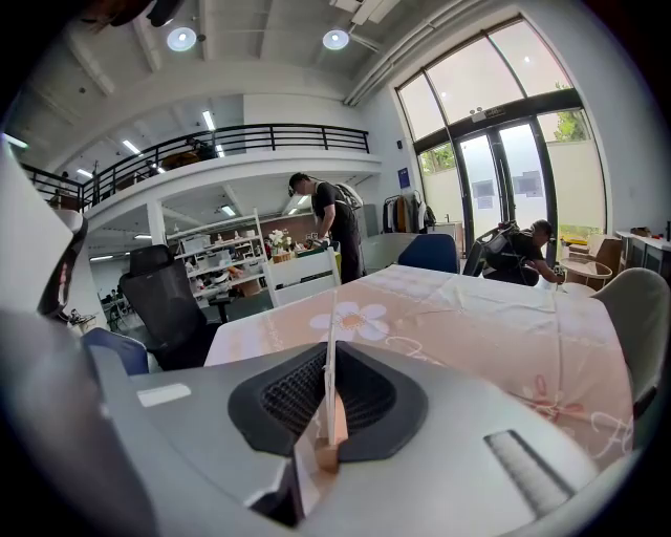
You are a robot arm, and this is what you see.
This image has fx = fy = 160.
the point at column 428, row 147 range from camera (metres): 2.7
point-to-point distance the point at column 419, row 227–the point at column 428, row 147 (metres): 1.9
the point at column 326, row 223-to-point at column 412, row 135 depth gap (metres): 1.3
